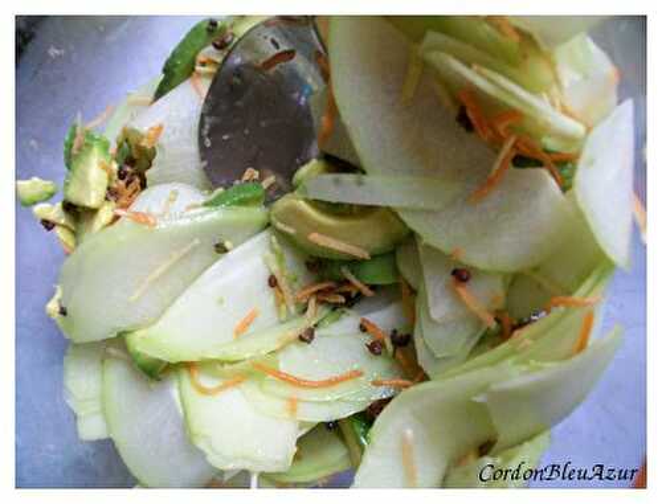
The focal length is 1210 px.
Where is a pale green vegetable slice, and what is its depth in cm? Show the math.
Pixel: (475, 416)
Endpoints: (356, 474), (618, 341)
Span in the image = √((618 − 356)² + (474 − 341)²) = 294 px
Actual span ≈ 9.7 cm
Depth = focal length × actual span / span in the image = 1210 × 9.7 / 294 = 39.9 cm
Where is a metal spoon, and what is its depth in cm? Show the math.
Pixel: (264, 103)
Endpoints: (229, 184), (297, 17)
Span in the image = √((297 − 229)² + (184 − 17)²) = 180 px
Actual span ≈ 6.7 cm
Depth = focal length × actual span / span in the image = 1210 × 6.7 / 180 = 45.0 cm
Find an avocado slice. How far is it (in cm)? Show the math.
Pixel: (338, 226)
Endpoints: (270, 217), (405, 236)
Span in the image = √((405 − 270)² + (236 − 217)²) = 136 px
Actual span ≈ 4.7 cm
Depth = focal length × actual span / span in the image = 1210 × 4.7 / 136 = 41.8 cm
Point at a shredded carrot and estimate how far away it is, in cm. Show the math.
Pixel: (307, 381)
Endpoints: (253, 367), (360, 376)
Span in the image = √((360 − 253)² + (376 − 367)²) = 107 px
Actual span ≈ 3.8 cm
Depth = focal length × actual span / span in the image = 1210 × 3.8 / 107 = 43.0 cm
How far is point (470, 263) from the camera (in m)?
0.398
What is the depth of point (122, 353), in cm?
43.9
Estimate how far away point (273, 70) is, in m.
0.447
